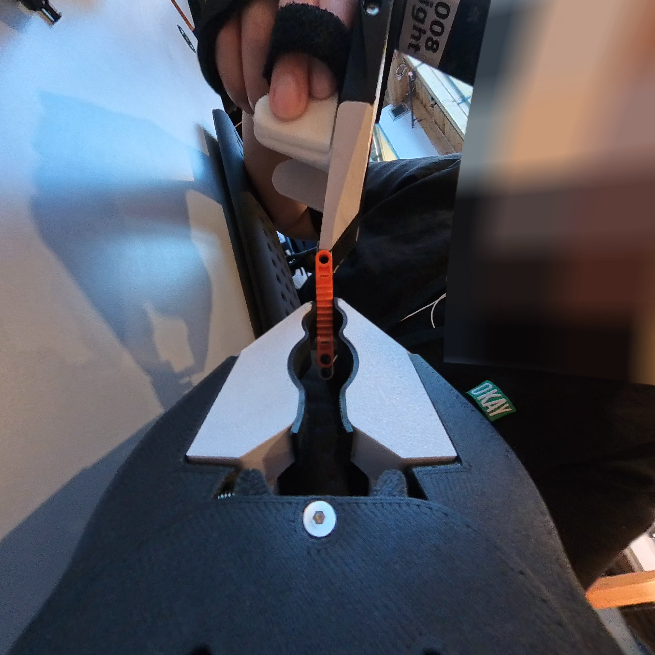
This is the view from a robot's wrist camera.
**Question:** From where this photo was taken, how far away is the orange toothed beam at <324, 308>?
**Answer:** 13.2 centimeters

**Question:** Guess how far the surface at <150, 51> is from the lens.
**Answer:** 29.8 centimeters

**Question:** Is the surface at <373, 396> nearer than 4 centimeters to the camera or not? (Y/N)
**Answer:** N

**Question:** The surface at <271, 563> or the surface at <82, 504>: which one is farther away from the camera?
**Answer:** The surface at <82, 504>

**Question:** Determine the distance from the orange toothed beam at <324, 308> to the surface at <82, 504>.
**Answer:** 11.5 centimeters

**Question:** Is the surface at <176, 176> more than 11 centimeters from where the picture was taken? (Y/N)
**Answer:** Y

